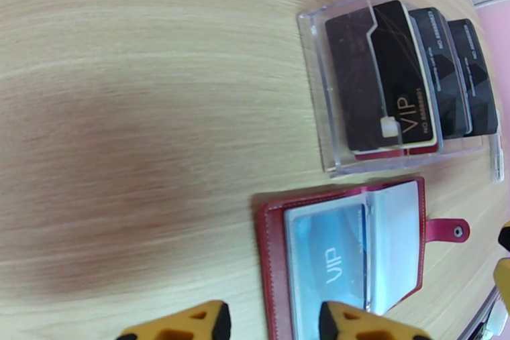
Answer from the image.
Query: which way to nudge the arm for the blue VIP credit card located at (327, 247), left or right
Result: My answer: right.
Query: Check the distance from my fingertips to the red wallet located at (271, 216). Round it.
Result: approx 0.06 m
Query: how far is the black VIP card located at (463, 31) away from the gripper tips
Round it.
Result: The gap is 0.21 m.
Query: Report the distance the blue VIP credit card located at (327, 247) lies ahead of the fingertips along the gripper's heading. Round it.
Result: 0.06 m forward.
